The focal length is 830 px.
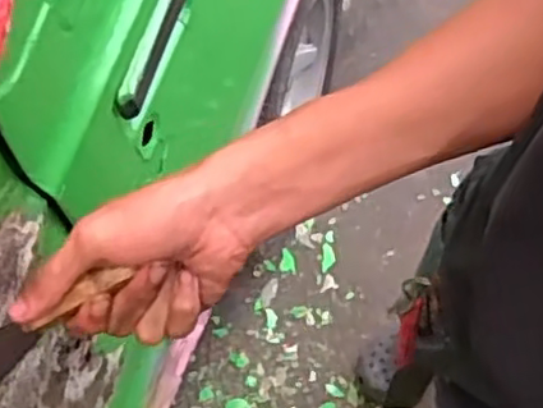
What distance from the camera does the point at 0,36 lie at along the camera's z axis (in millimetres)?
417

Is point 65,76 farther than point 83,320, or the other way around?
point 65,76

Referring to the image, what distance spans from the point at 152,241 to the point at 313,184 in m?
0.090

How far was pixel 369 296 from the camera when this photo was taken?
141.0 centimetres

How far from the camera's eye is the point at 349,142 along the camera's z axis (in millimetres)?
435

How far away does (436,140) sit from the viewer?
1.444 feet

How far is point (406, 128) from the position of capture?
435 millimetres

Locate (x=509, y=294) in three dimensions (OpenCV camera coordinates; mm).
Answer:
(111, 42, 379)

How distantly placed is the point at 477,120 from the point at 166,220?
0.557 feet

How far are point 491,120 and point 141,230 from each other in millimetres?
191

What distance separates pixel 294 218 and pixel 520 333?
133 mm

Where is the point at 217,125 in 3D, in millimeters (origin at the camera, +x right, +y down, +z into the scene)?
(-86, -124, 1349)

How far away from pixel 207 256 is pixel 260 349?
0.984 metres

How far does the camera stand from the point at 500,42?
43.2cm

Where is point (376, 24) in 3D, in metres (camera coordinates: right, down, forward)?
(0.200, -0.338, 1.608)

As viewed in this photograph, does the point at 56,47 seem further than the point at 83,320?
Yes

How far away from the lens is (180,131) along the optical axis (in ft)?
4.397

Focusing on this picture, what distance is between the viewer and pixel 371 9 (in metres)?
1.625

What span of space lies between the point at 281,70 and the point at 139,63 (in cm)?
47.4

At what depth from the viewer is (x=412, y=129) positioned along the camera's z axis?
0.436m
